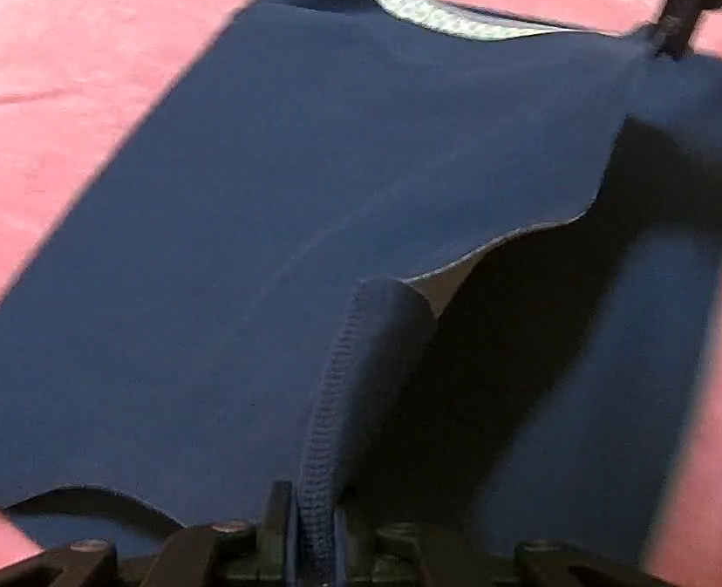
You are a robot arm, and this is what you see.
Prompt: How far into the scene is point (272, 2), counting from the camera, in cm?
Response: 43.0cm

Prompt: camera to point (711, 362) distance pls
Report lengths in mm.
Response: 284mm

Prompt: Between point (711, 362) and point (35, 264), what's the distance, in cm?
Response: 36.8cm

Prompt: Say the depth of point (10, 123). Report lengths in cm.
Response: 44.1cm

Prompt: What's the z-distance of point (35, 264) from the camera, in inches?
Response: 13.7in

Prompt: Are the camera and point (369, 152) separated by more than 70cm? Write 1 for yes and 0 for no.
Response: 0

